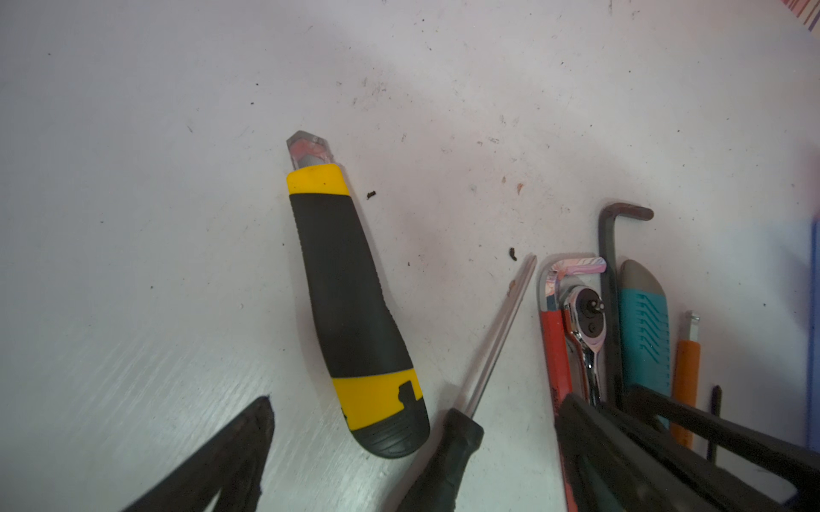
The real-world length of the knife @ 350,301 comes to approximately 161 mm.
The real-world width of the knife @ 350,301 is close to 34 mm.
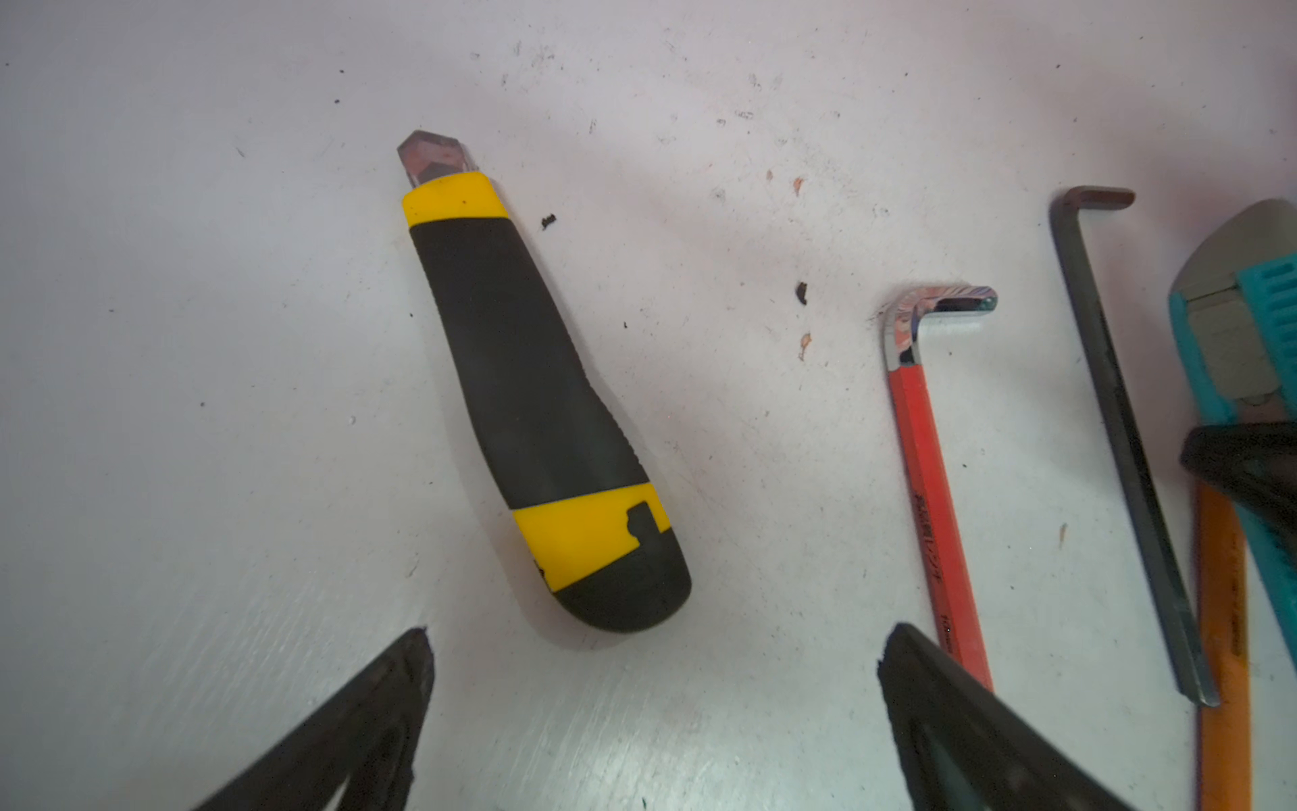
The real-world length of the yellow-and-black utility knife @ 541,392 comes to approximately 161 mm.
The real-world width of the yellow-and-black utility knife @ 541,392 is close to 35 mm.
